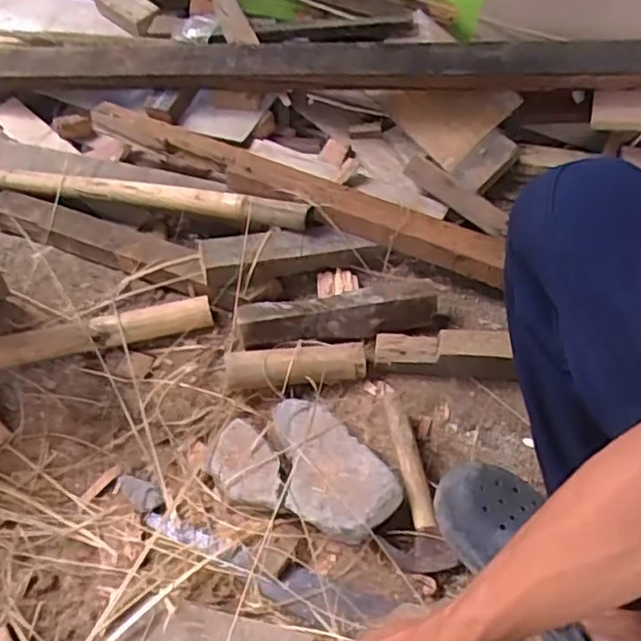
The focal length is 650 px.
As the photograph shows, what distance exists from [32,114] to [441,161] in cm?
73.6

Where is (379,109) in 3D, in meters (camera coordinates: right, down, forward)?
(0.097, -0.345, 1.068)

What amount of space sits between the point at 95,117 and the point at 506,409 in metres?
0.783

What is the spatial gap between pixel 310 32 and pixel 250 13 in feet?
0.452

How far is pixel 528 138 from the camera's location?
1.115m

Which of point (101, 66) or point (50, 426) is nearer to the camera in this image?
point (50, 426)

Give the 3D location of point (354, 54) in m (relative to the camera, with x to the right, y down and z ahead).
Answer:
(0.053, -0.410, 1.008)

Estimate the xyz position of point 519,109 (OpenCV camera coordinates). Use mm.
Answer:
(320, -340, 1053)

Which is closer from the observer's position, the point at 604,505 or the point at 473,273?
the point at 604,505

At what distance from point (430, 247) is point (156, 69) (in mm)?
539

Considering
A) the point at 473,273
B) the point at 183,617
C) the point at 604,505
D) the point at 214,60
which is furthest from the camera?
the point at 214,60

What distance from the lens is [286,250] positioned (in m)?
0.926

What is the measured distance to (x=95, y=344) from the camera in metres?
0.908

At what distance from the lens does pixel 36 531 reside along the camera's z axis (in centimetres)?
79.3

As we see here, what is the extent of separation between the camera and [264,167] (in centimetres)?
100.0

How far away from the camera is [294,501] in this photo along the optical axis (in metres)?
0.738

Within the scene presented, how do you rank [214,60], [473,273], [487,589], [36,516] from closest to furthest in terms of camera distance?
[487,589] < [36,516] < [473,273] < [214,60]

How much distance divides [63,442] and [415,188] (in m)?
0.624

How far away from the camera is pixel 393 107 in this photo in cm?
106.2

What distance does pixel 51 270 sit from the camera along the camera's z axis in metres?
0.987

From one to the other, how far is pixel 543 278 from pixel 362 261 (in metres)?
0.521

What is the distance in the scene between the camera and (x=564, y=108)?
1048 millimetres

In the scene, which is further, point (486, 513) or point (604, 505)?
point (486, 513)
